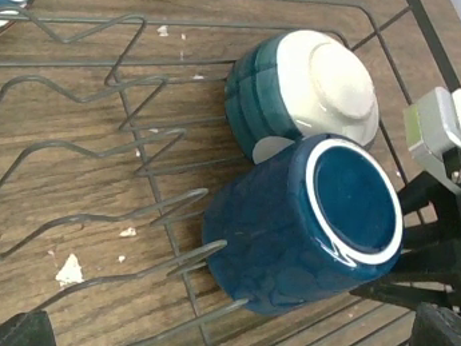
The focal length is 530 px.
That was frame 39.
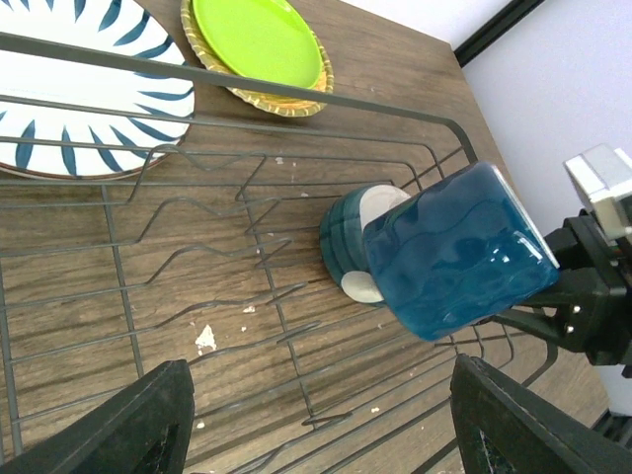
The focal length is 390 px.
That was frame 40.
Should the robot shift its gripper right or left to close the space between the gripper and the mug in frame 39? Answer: Right
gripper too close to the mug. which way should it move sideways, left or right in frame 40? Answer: Left
